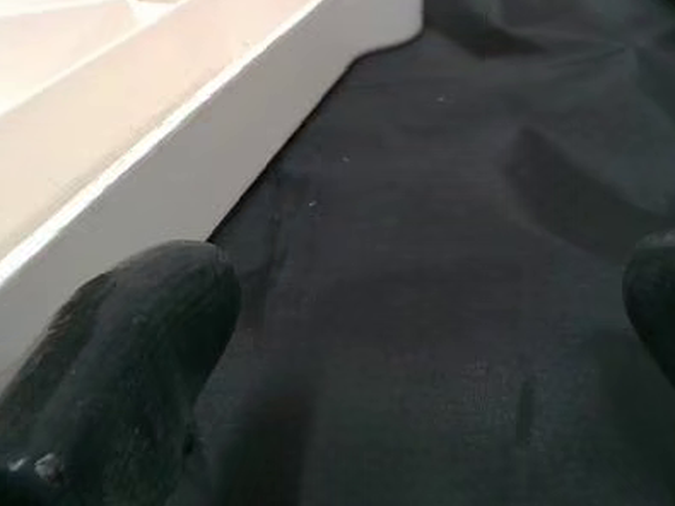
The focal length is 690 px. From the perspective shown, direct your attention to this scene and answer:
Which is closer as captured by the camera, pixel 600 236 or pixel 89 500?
pixel 89 500

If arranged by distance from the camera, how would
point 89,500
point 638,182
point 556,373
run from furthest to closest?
1. point 638,182
2. point 556,373
3. point 89,500

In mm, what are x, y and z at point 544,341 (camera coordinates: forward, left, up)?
(142, -43, -18)

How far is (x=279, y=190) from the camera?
20.7 cm

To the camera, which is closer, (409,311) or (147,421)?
(147,421)

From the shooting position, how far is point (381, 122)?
0.24 metres

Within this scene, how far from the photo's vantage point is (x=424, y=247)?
0.577 feet

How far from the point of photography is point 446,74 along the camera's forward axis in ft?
0.89

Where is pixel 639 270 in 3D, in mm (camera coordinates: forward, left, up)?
(96, -43, -3)

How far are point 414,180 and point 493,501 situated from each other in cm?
10.9

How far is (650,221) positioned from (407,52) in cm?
15.6

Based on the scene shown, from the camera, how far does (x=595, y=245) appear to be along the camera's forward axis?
6.58 inches

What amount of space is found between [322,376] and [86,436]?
0.08m

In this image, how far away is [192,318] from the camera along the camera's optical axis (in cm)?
8.5

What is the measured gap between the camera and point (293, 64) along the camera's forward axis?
21.0 centimetres

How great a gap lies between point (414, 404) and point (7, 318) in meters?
0.07

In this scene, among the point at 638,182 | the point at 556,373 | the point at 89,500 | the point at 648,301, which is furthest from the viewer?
the point at 638,182

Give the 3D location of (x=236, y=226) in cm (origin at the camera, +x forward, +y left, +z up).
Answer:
(19.1, 2.7, 0.8)

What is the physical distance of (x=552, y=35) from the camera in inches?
11.57

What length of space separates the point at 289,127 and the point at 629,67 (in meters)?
0.14

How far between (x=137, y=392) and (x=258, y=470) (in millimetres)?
60

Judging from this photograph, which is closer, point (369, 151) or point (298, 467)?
point (298, 467)

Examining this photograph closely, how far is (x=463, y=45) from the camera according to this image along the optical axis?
0.29 metres
